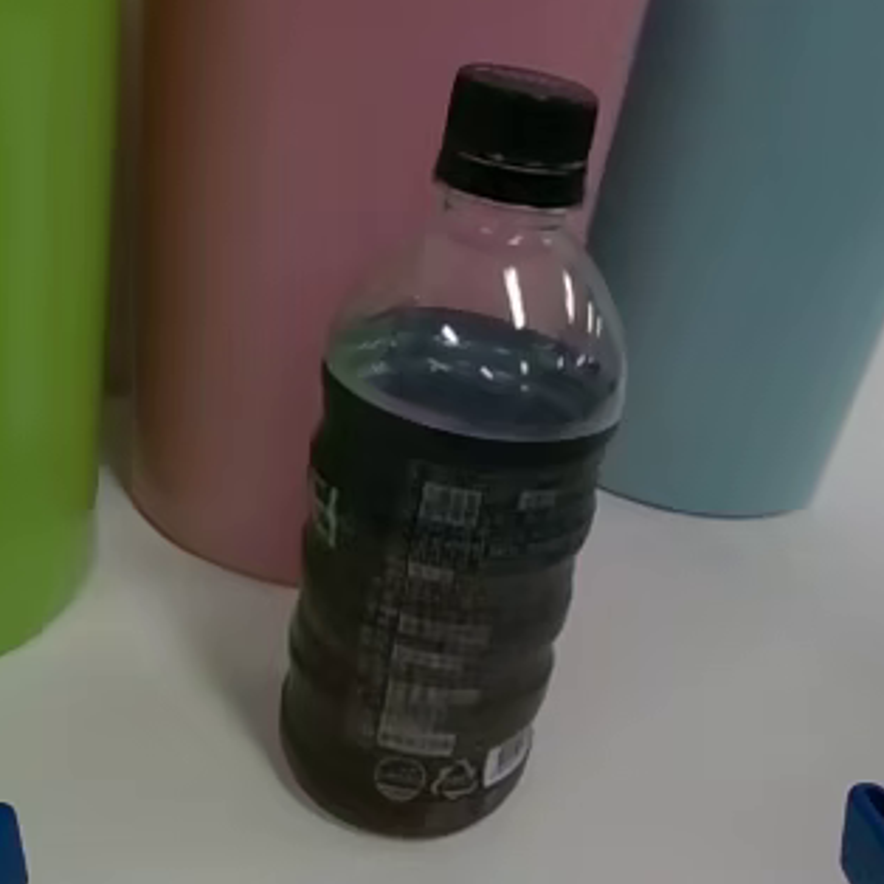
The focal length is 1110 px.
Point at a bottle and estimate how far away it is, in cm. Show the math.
Location: (460, 443)
Edges: (326, 417), (595, 488)
Apparent span = √((595 − 326)² + (488 − 417)²) = 278 px
Real span ≈ 6.2 cm
Distance = focal length × real span / apparent span = 1110 × 6.2 / 278 = 24.8 cm
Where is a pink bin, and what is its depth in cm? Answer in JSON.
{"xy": [305, 38], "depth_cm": 28.7}
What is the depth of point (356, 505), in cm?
24.2
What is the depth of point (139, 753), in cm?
29.8
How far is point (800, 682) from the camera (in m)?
0.38
